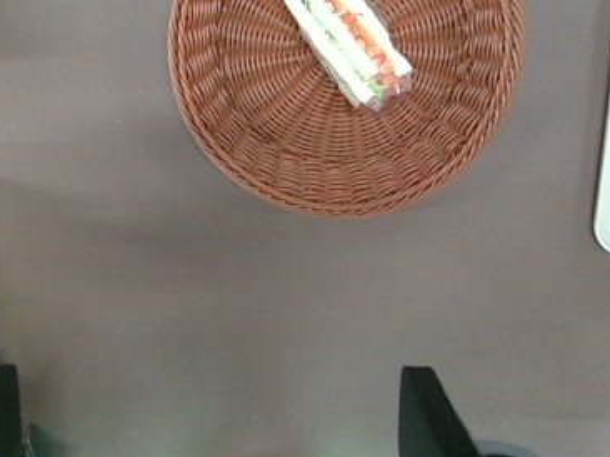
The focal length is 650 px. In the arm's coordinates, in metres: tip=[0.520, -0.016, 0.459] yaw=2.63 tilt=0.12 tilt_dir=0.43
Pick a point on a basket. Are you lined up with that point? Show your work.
Basket: at (264, 109)
Going straight down, the gripper lands at: (281, 98)
Error right in the picture ≈ -0.016 m
Error up in the picture ≈ -0.010 m
Picture right, in the arm's axes = (cos(yaw), sin(yaw)) = (cos(2.63), sin(2.63)) = (-0.872, 0.490)
Picture up, in the arm's axes = (-sin(yaw), cos(yaw)) = (-0.490, -0.872)
Move = error right × picture right + error up × picture up = -0.016 × (-0.872, 0.490) + (-0.010) × (-0.490, -0.872) = (0.019, 0.001) m
Target = tip + move = (0.520, -0.016) + (0.019, 0.001) = (0.539, -0.015) m
Distance to move = √(0.019² + 0.001²) = 0.019 m
Lined up (within 0.02 m)? 0.019 < 0.02, so yes
